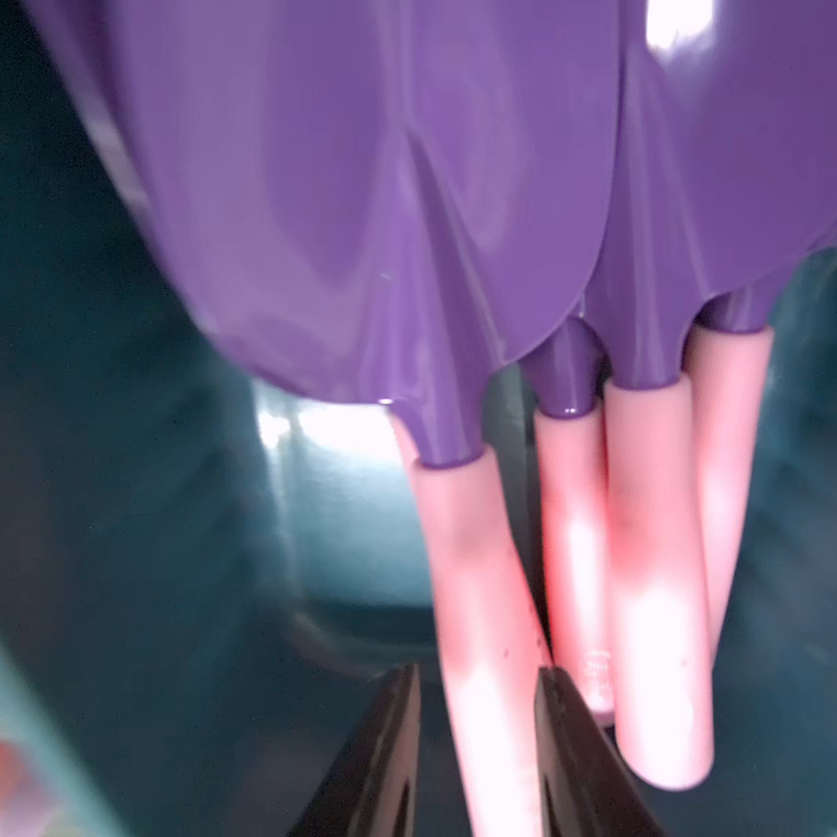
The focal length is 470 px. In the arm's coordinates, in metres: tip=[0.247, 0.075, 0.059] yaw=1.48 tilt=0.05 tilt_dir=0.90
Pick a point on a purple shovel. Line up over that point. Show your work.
Purple shovel: pixel (368, 152)
Where the gripper would land: (488, 689)
Offset right in the image ≈ -0.018 m
Offset up in the image ≈ 0.090 m
Image right, in the arm's axes = (cos(yaw), sin(yaw)) = (cos(1.48), sin(1.48)) = (0.091, 0.996)
Image up, in the arm's axes = (-sin(yaw), cos(yaw)) = (-0.996, 0.091)
Move = offset right × image right + offset up × image up = -0.018 × (0.091, 0.996) + 0.090 × (-0.996, 0.091) = (-0.091, -0.010) m
Goal = tip + move = (0.247, 0.075) + (-0.091, -0.010) = (0.156, 0.065) m
Length of the move = √((-0.091)² + (-0.010)²) = 0.092 m
Lined up to begin with (within 0.02 m)? 0.092 ≥ 0.02, so no
